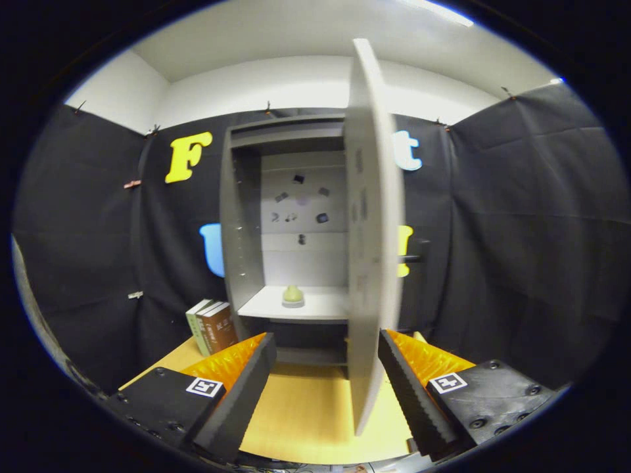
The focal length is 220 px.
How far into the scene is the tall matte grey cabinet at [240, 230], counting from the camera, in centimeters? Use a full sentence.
The estimated depth of the tall matte grey cabinet at [240, 230] from the camera is 64.9 centimeters.
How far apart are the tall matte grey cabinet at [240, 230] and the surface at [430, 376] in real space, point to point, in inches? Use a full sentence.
The 3D distance between the tall matte grey cabinet at [240, 230] and the surface at [430, 376] comes to 25.8 inches.
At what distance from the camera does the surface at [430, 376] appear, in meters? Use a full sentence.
From the lens, the surface at [430, 376] is about 0.071 meters away.
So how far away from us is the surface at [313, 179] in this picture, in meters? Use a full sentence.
In this image, the depth of the surface at [313, 179] is roughly 0.821 meters.
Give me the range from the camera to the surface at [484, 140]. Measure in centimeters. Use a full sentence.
The estimated depth of the surface at [484, 140] from the camera is 75.6 centimeters.
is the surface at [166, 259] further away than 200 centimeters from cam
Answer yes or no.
No.
